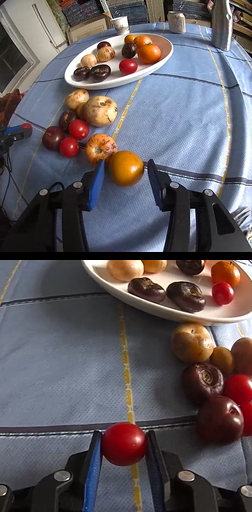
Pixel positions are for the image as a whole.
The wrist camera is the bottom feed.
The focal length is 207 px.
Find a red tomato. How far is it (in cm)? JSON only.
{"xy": [124, 448], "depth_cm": 10.7}
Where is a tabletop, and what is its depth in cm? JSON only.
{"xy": [25, 353], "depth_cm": 18.9}
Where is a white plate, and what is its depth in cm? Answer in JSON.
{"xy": [243, 313], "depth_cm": 20.6}
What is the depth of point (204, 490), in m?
0.069
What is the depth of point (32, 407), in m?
0.165
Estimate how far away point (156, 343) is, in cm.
20.6
